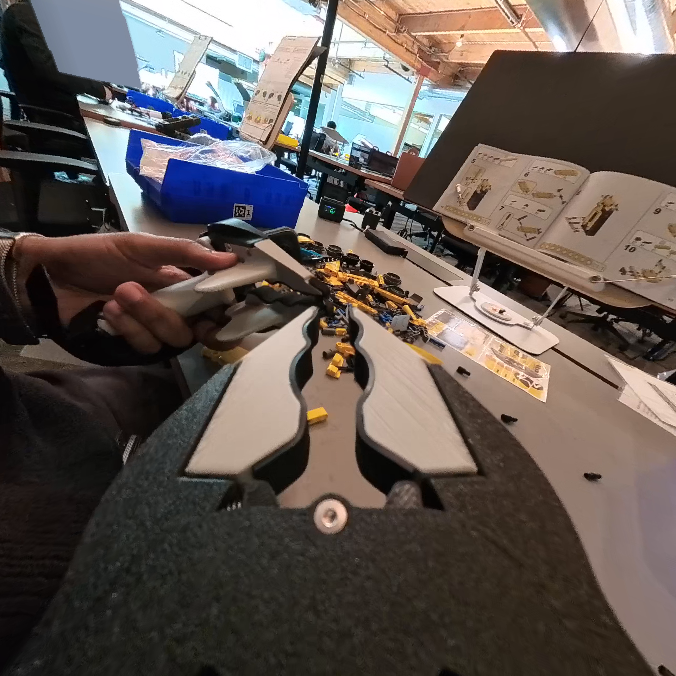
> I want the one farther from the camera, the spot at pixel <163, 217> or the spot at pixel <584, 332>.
The spot at pixel <584, 332>
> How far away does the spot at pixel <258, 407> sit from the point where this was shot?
Approx. 0.079 m
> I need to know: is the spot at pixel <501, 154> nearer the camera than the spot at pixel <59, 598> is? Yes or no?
No
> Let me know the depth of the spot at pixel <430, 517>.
Approx. 0.052 m
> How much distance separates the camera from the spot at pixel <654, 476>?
Approx. 0.308 m
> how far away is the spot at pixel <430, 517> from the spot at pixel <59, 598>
Approx. 0.063 m
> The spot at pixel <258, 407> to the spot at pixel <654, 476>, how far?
Approx. 0.451 m
